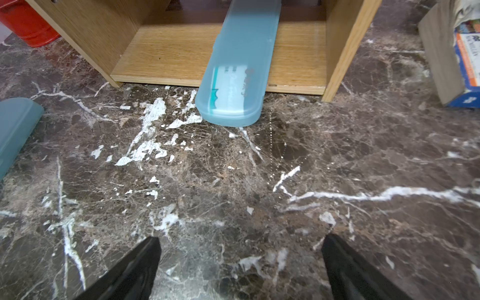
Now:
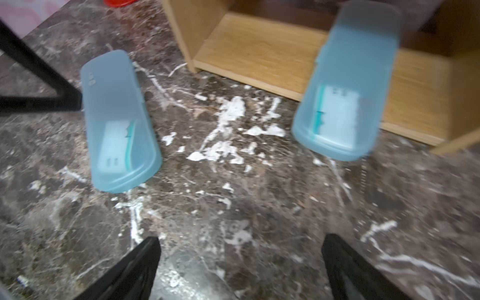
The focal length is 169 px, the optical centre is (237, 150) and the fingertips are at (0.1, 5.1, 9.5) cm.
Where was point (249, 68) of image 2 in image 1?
[161, 69]
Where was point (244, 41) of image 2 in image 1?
[155, 48]
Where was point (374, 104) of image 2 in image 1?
[258, 71]
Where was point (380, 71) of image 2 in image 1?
[263, 44]
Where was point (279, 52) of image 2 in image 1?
[187, 49]
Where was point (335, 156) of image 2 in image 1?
[233, 123]
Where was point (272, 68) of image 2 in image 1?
[181, 65]
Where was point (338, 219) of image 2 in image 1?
[253, 178]
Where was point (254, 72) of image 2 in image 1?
[166, 72]
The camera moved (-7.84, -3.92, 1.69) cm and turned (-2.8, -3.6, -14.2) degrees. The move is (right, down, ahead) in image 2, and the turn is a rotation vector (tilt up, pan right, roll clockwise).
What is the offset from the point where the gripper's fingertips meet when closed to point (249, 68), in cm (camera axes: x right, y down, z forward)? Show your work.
In image 1: (161, 69)
Lens distortion: small
With the camera's turn undone = (161, 69) rotated by (2.8, 3.6, 14.2) degrees = (195, 45)
Shift in x = 195 - 249 = -54 px
Pixels from centre = 195 - 237 = -42 px
Depth = (focal length * move right - pixels from centre * move ahead) / shift = (169 * (-7.84) - (-42) * 1.69) / (-54) = (-1324.96 - (-70.98)) / (-54) = -1253.98 / (-54) = 23.2 cm
Right of the camera ≈ 1.7 cm
Down from the camera ≈ -10.5 cm
From the fingertips = (right, down, depth) - fingertips = (1.7, -10.5, 23.2) - (0.1, 5.1, 9.5) = (1.6, -15.6, 13.7) cm
Would closing now pinch that exact spot? no
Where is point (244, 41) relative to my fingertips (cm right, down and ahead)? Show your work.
In image 1: (155, 48)
Lens distortion: small
With the camera's turn undone = (155, 48) rotated by (2.8, 3.6, 14.2) degrees = (194, 23)
Shift in x = 194 - 244 = -50 px
Pixels from centre = 194 - 237 = -43 px
Depth = (focal length * move right - pixels from centre * move ahead) / shift = (169 * (-7.84) - (-43) * 1.69) / (-50) = (-1324.96 - (-72.67)) / (-50) = -1252.29 / (-50) = 25.0 cm
Right of the camera ≈ 1.0 cm
Down from the camera ≈ -15.1 cm
From the fingertips = (right, down, depth) - fingertips = (1.0, -15.1, 25.0) - (0.1, 5.1, 9.5) = (0.9, -20.2, 15.5) cm
Would closing now pinch that exact spot? no
